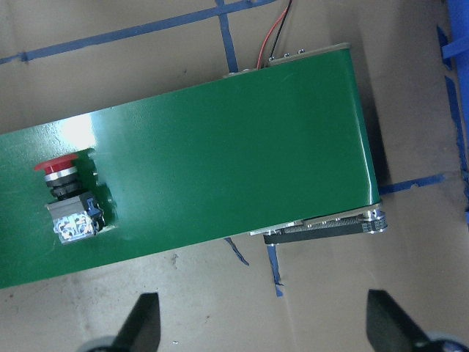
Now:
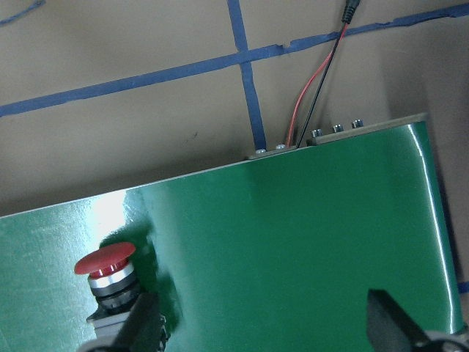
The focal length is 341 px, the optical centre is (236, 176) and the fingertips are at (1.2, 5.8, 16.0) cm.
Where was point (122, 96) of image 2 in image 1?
[126, 42]
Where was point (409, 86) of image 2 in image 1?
[348, 31]
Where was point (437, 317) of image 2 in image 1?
[360, 193]
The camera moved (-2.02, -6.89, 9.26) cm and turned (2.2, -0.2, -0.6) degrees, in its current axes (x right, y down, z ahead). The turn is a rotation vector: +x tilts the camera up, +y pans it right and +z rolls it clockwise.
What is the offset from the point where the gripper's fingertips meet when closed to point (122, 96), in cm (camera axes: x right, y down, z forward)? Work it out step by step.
In image 1: (126, 42)
Lens distortion: small
Without the rotation = (126, 42) rotated by (-2.2, 0.2, 0.6) degrees = (130, 56)
Disparity in y = 56 − 96 = -40 px
Pixels from centre = 56 − 176 = -120 px
Depth = (focal length × move down − pixels from centre × move ahead) ÷ disparity = (341 × (-6.89) − (-120) × 9.26) ÷ (-40) = (-2349.49 − (-1111.2)) ÷ (-40) = -1238.29 ÷ (-40) = 31.0 cm
Right of the camera = (x − centre x) × depth ÷ focal length = (122 − 236) × 31.0 ÷ 341 = -10.4 cm
Down from the camera = (y − centre y) × depth ÷ focal length = (96 − 176) × 31.0 ÷ 341 = -7.3 cm
Offset = (right, down, depth) − fingertips = (-10.4, -7.3, 31.0) − (1.2, 5.8, 16.0) = (-11.6, -13.1, 15.0) cm
If I closed now, would that point be between the fingertips? no
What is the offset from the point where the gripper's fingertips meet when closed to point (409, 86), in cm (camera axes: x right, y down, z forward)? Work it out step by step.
In image 1: (348, 31)
Lens distortion: small
Without the rotation = (348, 31) rotated by (-2.2, 0.2, 0.6) degrees = (349, 47)
Disparity in x = 349 − 409 = -60 px
Pixels from centre = 349 − 236 = 113 px
Depth = (focal length × move right − pixels from centre × move ahead) ÷ disparity = (341 × (-2.02) − 113 × 9.26) ÷ (-60) = (-688.82 − 1046.38) ÷ (-60) = -1735.2 ÷ (-60) = 28.9 cm
Right of the camera = (x − centre x) × depth ÷ focal length = (409 − 236) × 28.9 ÷ 341 = 14.7 cm
Down from the camera = (y − centre y) × depth ÷ focal length = (86 − 176) × 28.9 ÷ 341 = -7.6 cm
Offset = (right, down, depth) − fingertips = (14.7, -7.6, 28.9) − (1.2, 5.8, 16.0) = (13.5, -13.4, 12.9) cm
If I closed now, would that point be between the fingertips? no
